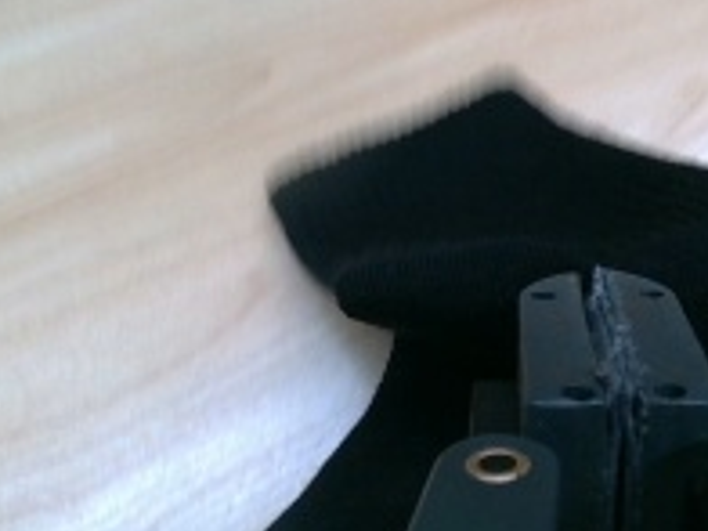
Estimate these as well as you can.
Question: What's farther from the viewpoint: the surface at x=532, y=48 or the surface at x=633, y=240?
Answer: Probably the surface at x=532, y=48.

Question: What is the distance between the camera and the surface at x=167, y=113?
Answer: Depth: 0.225 m.

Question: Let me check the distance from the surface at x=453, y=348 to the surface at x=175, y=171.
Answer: It's about 0.093 m.

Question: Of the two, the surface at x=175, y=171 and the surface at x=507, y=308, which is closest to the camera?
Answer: I'd say the surface at x=507, y=308.

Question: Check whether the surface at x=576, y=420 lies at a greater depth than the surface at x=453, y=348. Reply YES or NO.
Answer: NO

